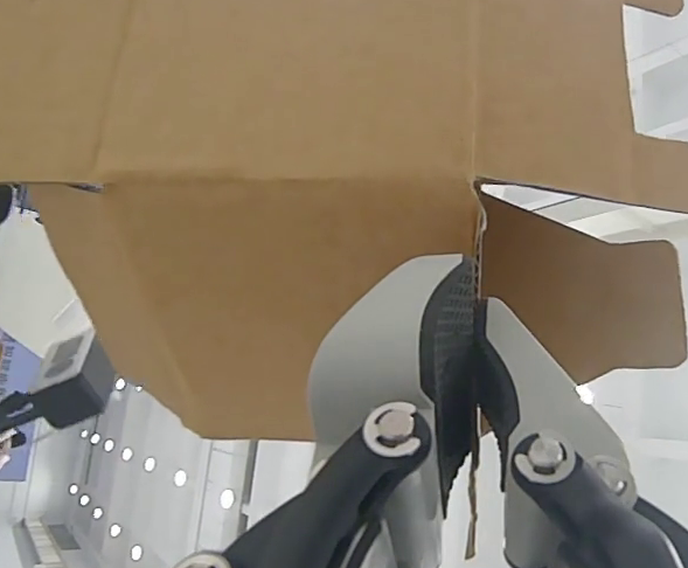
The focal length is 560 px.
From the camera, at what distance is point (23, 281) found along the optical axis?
46.76 inches

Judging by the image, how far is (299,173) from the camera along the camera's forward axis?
15.3cm

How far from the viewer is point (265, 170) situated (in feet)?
0.509

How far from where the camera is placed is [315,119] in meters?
0.157

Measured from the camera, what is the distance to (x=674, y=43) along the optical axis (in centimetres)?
663.3

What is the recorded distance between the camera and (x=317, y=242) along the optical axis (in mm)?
162

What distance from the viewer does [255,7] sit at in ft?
0.559

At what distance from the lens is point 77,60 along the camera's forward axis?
0.583 feet

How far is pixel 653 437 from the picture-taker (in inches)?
244.63
